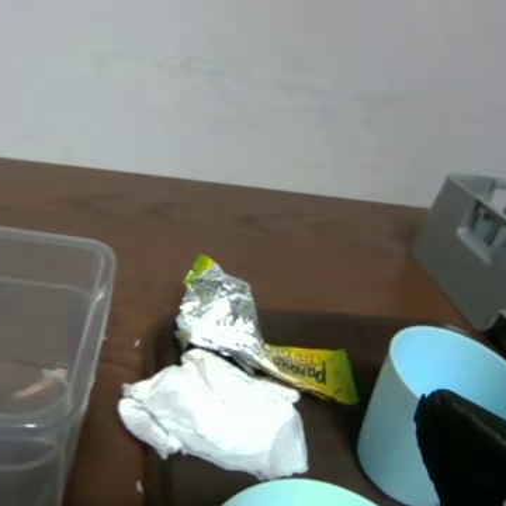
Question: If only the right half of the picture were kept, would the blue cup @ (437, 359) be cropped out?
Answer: no

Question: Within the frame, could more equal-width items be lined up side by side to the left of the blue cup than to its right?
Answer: yes

